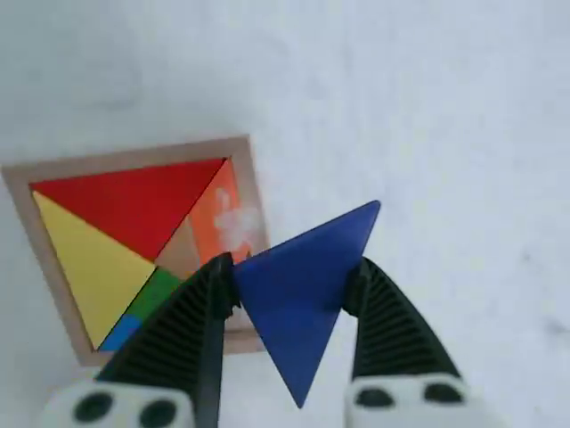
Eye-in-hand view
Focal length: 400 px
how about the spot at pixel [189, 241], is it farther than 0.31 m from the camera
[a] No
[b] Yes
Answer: [a] No
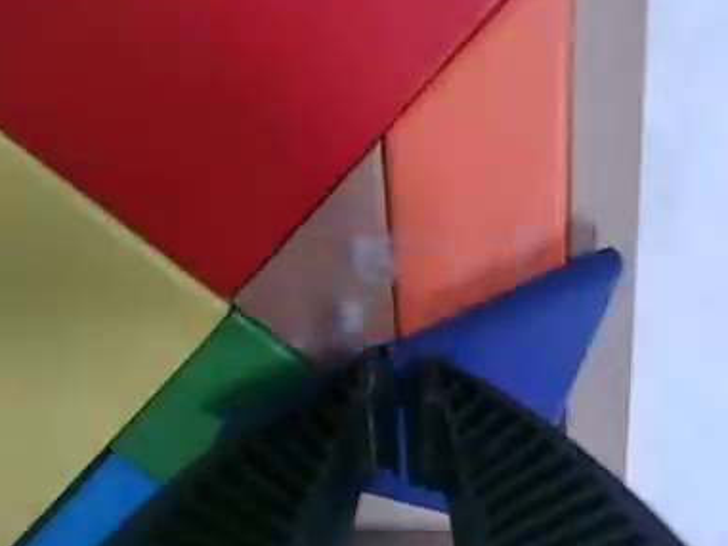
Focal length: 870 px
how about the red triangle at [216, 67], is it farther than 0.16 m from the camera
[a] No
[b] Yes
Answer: [a] No
